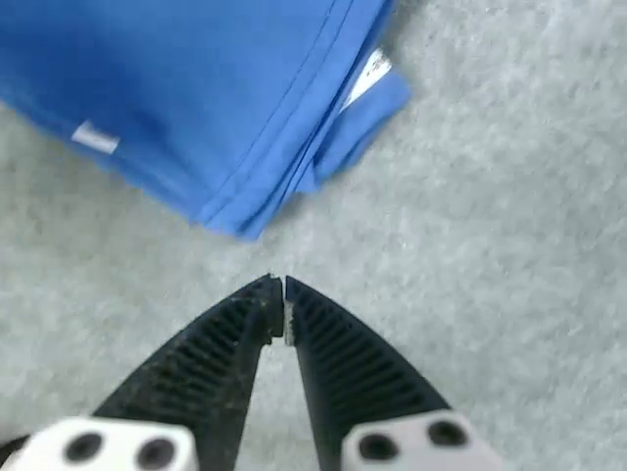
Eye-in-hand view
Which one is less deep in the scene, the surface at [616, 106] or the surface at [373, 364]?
The surface at [373, 364].
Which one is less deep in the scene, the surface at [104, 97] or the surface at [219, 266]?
The surface at [104, 97].
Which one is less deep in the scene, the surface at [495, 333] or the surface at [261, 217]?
The surface at [261, 217].
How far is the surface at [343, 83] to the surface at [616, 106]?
~12.9 centimetres.
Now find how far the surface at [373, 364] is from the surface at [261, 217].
~12.6 centimetres.
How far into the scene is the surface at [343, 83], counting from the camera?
~19.7 centimetres.
